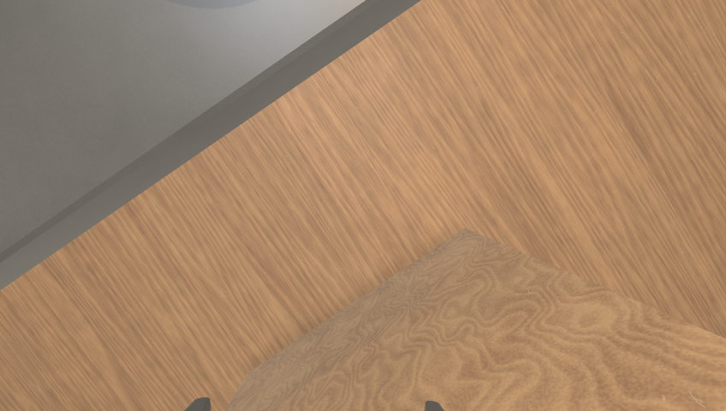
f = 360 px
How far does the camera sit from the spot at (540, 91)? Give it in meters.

0.854 m

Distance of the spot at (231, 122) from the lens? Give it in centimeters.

14.5 cm

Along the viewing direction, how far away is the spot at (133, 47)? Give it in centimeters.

12.5 cm

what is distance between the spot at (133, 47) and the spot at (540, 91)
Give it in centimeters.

91.3 cm

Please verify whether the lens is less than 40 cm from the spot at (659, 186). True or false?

False

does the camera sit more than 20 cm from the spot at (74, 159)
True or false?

False

